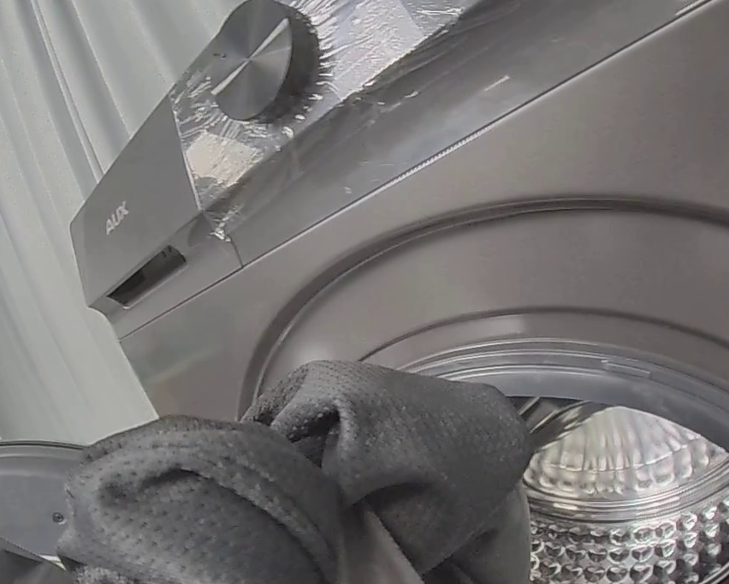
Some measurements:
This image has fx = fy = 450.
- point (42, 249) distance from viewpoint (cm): 142.2
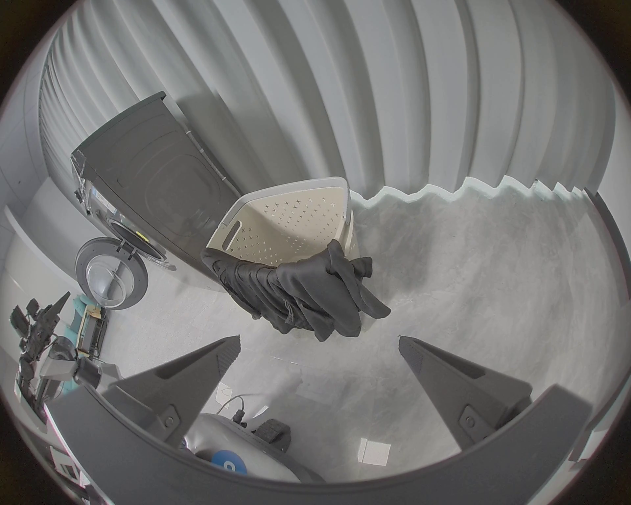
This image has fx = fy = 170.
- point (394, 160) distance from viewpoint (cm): 63.5
